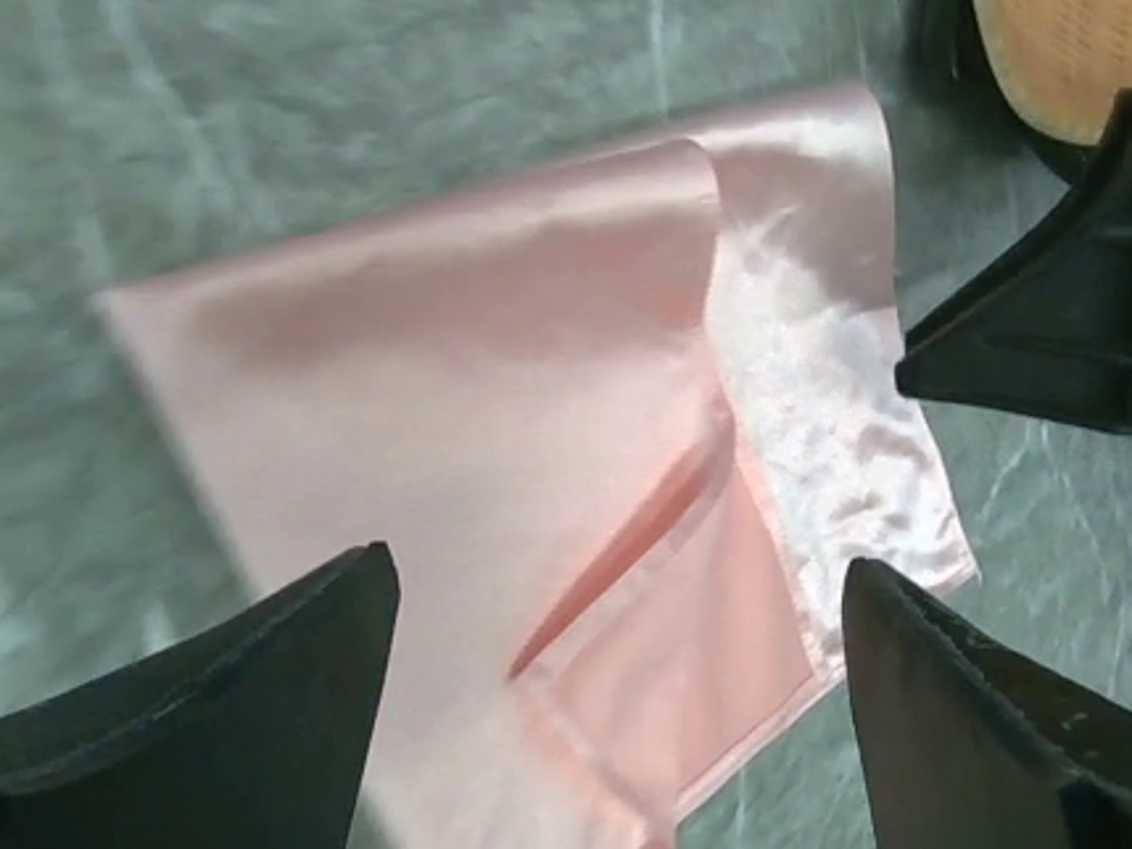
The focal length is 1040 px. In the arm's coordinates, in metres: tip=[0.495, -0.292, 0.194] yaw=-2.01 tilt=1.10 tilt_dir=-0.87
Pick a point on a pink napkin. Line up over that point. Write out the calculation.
Pink napkin: pixel (592, 380)
Where the gripper would land: (241, 544)
Gap right in the picture: about 0.118 m
Gap up in the picture: about 0.057 m
Picture right, in the arm's axes = (cos(yaw), sin(yaw)) = (cos(-2.01), sin(-2.01)) = (-0.425, -0.905)
Picture up, in the arm's axes = (-sin(yaw), cos(yaw)) = (0.905, -0.425)
Move = gap right * picture right + gap up * picture up = 0.118 * (-0.425, -0.905) + 0.057 * (0.905, -0.425) = (0.001, -0.131) m
Goal = tip + move = (0.495, -0.292) + (0.001, -0.131) = (0.496, -0.423) m
Distance to move = sqrt(0.001^2 + (-0.131)^2) = 0.131 m
Lined up before the move (within 0.02 m)? 0.131 >= 0.02, so no
